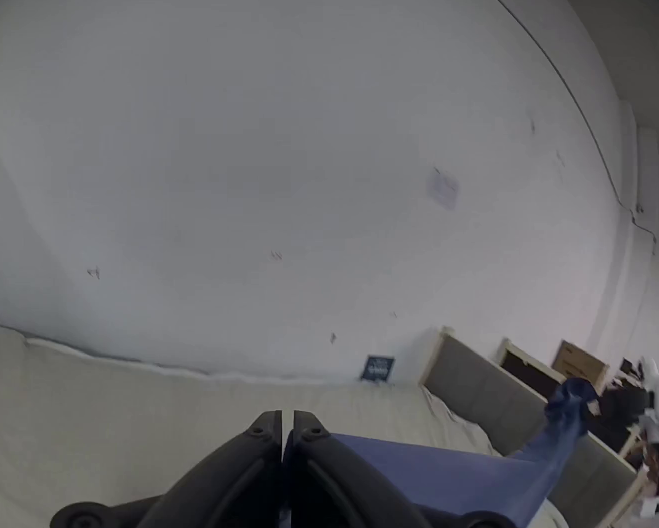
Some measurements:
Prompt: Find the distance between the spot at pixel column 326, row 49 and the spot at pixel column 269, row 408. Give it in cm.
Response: 133.4 cm or so.

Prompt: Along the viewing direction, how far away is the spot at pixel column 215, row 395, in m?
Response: I'd say 0.786 m.

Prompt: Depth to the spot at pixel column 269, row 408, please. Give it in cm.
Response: Depth: 82.2 cm.

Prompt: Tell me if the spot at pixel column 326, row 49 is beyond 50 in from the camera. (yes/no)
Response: no

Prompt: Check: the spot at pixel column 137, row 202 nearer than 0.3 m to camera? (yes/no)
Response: no

